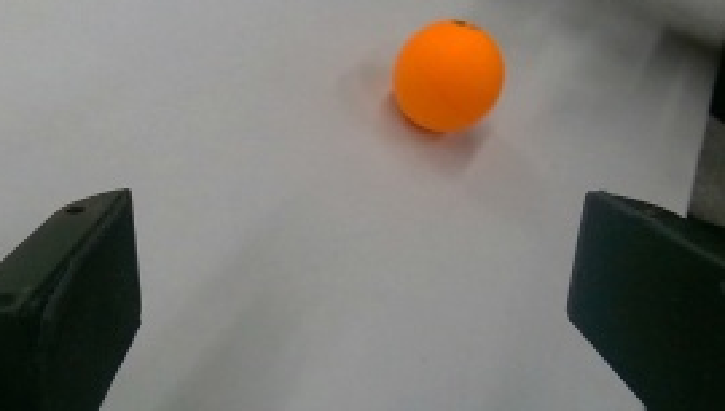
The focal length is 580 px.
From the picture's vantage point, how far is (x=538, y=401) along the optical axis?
182 millimetres

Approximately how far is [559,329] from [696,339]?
4.87 inches

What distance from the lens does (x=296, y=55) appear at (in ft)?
0.758

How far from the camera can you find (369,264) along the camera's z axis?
0.187 m

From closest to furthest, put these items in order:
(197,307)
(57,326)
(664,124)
(57,326), (197,307), (664,124)

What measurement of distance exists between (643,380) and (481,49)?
0.466 ft

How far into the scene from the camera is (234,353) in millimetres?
155

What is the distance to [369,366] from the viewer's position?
6.59 inches

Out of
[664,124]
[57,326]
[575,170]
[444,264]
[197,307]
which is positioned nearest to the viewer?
[57,326]

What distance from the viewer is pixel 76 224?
8.1cm

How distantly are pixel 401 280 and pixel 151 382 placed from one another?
83mm

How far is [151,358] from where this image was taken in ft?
0.478

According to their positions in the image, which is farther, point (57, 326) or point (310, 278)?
point (310, 278)

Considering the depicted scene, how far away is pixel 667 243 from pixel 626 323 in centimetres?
1.5

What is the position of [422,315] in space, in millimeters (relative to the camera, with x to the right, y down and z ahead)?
(18, 34, 184)

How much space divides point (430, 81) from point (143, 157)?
100 millimetres

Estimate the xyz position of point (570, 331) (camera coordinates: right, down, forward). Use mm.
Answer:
(69, 42, 202)

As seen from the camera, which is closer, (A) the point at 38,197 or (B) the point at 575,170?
(A) the point at 38,197

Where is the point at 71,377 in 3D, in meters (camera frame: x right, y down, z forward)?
(-0.036, 0.022, 0.069)

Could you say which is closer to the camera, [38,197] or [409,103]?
[38,197]

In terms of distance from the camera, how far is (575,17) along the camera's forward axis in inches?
12.78

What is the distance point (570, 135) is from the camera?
264 millimetres

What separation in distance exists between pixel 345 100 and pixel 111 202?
0.146m
